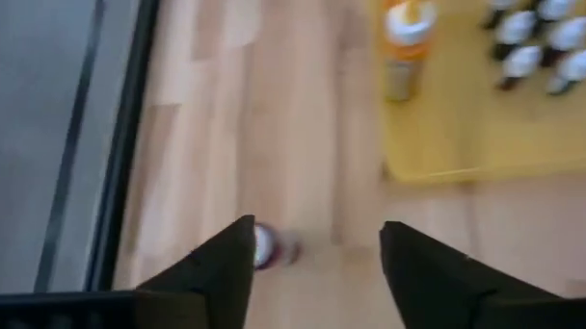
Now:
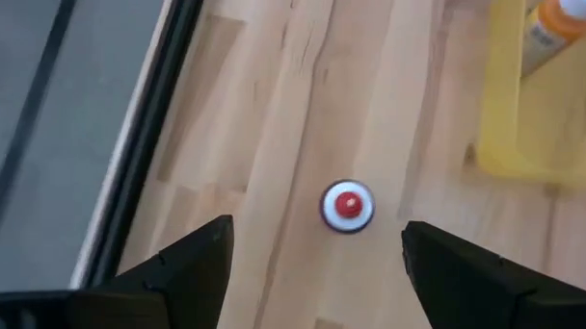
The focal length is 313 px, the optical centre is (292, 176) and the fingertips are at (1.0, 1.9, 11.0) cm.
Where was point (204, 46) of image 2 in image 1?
[150, 132]
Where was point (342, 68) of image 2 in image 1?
[261, 125]
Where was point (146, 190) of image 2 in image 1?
[119, 262]
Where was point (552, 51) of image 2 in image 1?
[411, 71]
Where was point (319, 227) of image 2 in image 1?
[265, 266]
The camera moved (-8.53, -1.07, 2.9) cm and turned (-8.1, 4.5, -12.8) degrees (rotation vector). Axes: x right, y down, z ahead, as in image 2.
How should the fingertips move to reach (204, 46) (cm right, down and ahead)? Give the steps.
In image 1: (150, 132)
Lens distortion: small
Without the rotation = (150, 132) rotated by (8.1, -4.5, 12.8) degrees = (133, 47)
Parallax in x = 133 - 204 = -71 px
Pixels from centre = 133 - 292 = -159 px
Depth = (focal length * move right - pixels from centre * move ahead) / parallax = (313 * (-8.53) - (-159) * 2.9) / (-71) = (-2669.89 - (-461.1)) / (-71) = -2208.79 / (-71) = 31.1 cm
Right of the camera = (x - centre x) * depth / focal length = (204 - 292) * 31.1 / 313 = -8.7 cm
Down from the camera = (y - centre y) * depth / focal length = (46 - 176) * 31.1 / 313 = -12.9 cm
From the fingertips = (right, down, depth) - fingertips = (-8.7, -12.9, 31.1) - (1.0, 1.9, 11.0) = (-9.7, -14.8, 20.1) cm
If I closed now, would that point be between the fingertips? no
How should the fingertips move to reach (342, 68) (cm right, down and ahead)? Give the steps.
In image 1: (261, 125)
Lens distortion: small
Without the rotation = (261, 125) rotated by (8.1, -4.5, 12.8) degrees = (252, 69)
Parallax in x = 252 - 342 = -90 px
Pixels from centre = 252 - 292 = -40 px
Depth = (focal length * move right - pixels from centre * move ahead) / parallax = (313 * (-8.53) - (-40) * 2.9) / (-90) = (-2669.89 - (-116)) / (-90) = -2553.89 / (-90) = 28.4 cm
Right of the camera = (x - centre x) * depth / focal length = (342 - 292) * 28.4 / 313 = 4.5 cm
Down from the camera = (y - centre y) * depth / focal length = (68 - 176) * 28.4 / 313 = -9.8 cm
From the fingertips = (right, down, depth) - fingertips = (4.5, -9.8, 28.4) - (1.0, 1.9, 11.0) = (3.5, -11.7, 17.4) cm
If I closed now, would that point be between the fingertips? no
